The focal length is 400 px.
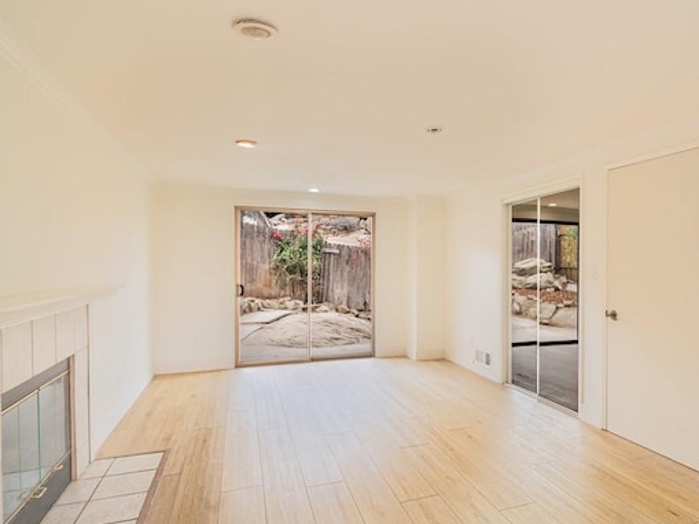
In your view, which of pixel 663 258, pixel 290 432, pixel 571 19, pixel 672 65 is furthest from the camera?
pixel 290 432

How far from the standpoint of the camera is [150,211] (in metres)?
4.91

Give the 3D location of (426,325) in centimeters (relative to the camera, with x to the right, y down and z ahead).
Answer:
(114, 94, 583)

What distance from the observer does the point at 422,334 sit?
5.81m

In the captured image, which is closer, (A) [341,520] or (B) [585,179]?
(A) [341,520]

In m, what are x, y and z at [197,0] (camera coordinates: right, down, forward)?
(-0.57, -0.98, 1.56)

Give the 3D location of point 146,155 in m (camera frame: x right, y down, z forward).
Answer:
(-1.85, -0.97, 3.81)

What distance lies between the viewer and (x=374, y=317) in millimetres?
5981

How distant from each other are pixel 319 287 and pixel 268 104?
357 cm

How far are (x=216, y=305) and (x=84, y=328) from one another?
2.48m

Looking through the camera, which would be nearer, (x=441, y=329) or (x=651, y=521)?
(x=651, y=521)

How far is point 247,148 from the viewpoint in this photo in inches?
139

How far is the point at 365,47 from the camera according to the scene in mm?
1849

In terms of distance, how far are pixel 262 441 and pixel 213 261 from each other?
2.80 m

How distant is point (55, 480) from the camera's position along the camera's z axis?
2428mm

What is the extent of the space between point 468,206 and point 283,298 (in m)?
2.88

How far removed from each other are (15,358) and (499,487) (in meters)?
2.72

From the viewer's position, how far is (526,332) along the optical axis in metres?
4.61

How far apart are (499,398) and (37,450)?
12.3ft

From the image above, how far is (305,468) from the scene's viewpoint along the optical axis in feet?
8.95

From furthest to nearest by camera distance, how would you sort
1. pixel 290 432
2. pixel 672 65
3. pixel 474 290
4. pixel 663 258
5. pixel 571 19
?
pixel 474 290 > pixel 290 432 > pixel 663 258 > pixel 672 65 > pixel 571 19

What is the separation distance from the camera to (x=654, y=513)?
211 centimetres

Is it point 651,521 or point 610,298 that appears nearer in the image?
point 651,521
